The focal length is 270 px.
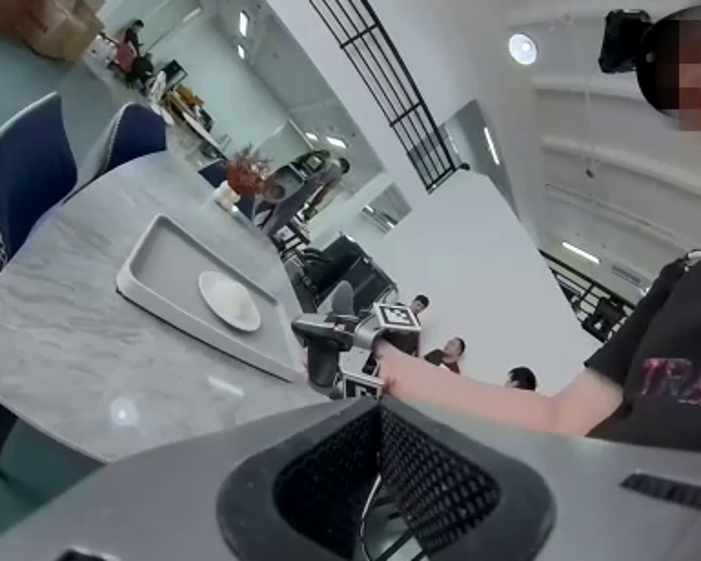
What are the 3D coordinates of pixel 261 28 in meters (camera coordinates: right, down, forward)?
(-1.576, -4.138, 3.450)

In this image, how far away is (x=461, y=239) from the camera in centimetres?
369.9

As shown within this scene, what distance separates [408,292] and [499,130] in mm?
3991

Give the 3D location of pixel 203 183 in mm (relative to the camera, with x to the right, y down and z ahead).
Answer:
(-604, -386, 1016)

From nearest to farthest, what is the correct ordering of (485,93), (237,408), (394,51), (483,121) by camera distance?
(237,408)
(394,51)
(485,93)
(483,121)

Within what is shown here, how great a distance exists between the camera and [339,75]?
357.8 cm

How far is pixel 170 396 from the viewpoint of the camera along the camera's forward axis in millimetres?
299

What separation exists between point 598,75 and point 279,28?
17.161ft

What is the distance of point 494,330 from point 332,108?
13.931ft

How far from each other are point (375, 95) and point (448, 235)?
2.58 m

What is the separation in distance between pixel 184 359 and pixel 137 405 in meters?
0.12

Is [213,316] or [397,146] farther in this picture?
[397,146]

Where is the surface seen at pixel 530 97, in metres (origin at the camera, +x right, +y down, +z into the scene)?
(3.680, -3.765, 4.277)

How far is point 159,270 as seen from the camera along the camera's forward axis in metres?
0.43

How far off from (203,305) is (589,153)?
6.53 metres

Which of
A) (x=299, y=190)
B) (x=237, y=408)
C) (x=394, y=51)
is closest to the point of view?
(x=237, y=408)

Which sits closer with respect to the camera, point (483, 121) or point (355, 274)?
point (355, 274)

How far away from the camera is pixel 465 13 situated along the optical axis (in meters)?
3.23

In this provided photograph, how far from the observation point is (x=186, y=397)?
1.049 ft

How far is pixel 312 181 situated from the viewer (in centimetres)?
257.8

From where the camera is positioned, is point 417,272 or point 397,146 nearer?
point 417,272

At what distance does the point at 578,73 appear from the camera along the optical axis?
3.07 m

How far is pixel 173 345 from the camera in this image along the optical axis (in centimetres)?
36.5
